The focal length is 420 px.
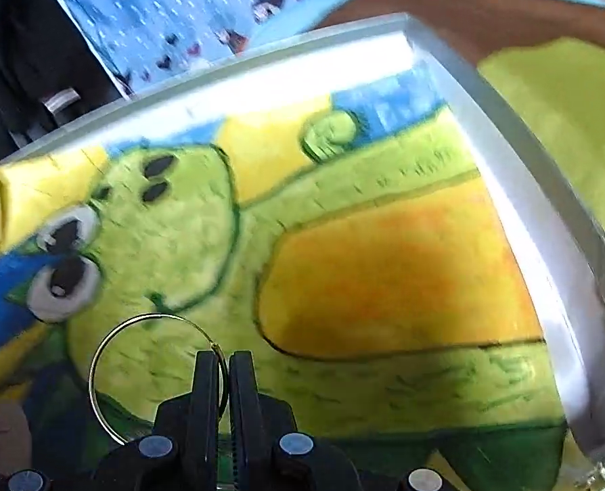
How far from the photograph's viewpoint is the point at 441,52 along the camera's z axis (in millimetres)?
203

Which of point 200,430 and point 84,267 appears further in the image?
point 84,267

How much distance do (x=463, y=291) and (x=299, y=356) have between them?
0.07 metres

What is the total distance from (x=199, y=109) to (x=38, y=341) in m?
0.17

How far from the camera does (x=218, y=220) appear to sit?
0.669ft

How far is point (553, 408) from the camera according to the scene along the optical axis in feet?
0.40

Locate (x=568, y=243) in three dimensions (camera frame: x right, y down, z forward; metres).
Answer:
(0.104, -0.002, 0.137)

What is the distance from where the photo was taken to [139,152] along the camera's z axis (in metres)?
0.25

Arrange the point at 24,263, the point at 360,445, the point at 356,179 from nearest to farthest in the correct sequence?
1. the point at 360,445
2. the point at 356,179
3. the point at 24,263

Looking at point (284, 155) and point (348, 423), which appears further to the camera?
point (284, 155)

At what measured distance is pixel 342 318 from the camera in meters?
0.16

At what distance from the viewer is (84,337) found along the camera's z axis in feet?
0.59

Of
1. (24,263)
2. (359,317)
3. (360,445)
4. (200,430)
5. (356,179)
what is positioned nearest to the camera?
(200,430)

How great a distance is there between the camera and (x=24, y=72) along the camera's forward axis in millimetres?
711

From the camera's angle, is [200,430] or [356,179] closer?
[200,430]

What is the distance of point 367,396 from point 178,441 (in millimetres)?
82

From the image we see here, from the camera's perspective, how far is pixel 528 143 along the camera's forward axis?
0.509ft

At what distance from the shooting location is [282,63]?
23.6 cm

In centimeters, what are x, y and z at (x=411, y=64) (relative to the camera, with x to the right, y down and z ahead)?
(6.9, -10.7, 22.8)

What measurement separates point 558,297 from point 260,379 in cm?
12.3

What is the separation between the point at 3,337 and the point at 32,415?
0.204ft

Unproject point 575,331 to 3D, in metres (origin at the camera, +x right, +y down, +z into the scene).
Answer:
(0.107, 0.031, 0.132)

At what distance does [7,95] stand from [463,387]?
0.98 meters
